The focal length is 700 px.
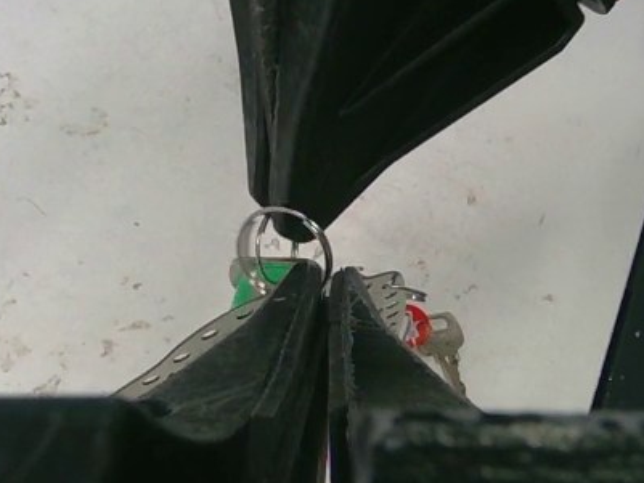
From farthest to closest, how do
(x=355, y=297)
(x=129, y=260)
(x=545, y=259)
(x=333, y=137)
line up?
(x=545, y=259), (x=129, y=260), (x=333, y=137), (x=355, y=297)

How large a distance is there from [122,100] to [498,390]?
0.842 ft

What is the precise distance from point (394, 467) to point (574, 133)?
43.9cm

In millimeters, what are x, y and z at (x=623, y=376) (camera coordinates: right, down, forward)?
(156, 69, 354)

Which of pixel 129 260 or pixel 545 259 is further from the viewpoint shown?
pixel 545 259

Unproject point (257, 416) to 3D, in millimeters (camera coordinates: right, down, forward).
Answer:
(-6, 18, 73)

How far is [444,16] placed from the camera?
0.128 m

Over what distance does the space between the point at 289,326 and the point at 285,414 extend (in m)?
0.024

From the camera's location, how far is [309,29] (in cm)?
11.6

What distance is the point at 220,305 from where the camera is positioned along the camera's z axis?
342 millimetres

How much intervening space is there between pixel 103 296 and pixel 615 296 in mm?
269

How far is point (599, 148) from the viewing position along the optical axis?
43.1cm

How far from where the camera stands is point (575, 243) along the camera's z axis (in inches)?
15.46

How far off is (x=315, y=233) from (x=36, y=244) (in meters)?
0.226

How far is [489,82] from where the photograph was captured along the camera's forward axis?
14.5cm

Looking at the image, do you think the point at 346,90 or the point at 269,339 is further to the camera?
the point at 346,90

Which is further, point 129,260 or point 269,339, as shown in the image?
point 129,260

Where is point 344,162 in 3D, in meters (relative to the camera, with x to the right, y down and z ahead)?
(0.005, -0.017, 0.150)

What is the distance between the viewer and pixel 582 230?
39.7 cm

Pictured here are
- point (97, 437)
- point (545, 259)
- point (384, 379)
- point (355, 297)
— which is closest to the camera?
point (97, 437)

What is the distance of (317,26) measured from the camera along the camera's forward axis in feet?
0.373

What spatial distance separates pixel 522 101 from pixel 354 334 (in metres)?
0.376

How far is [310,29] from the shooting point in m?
0.116
